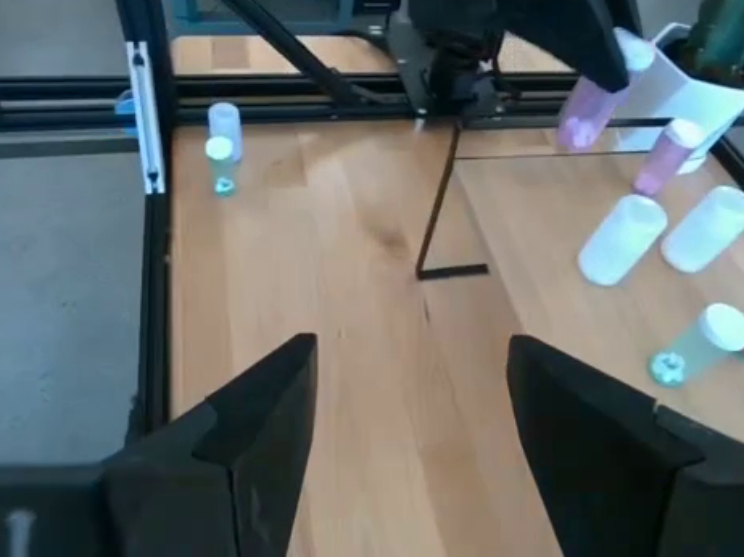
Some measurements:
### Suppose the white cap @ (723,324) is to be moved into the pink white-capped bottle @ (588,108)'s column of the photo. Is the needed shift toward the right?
no

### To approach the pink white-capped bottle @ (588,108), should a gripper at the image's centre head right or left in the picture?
right

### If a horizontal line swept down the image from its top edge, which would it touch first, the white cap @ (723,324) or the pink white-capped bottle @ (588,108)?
the pink white-capped bottle

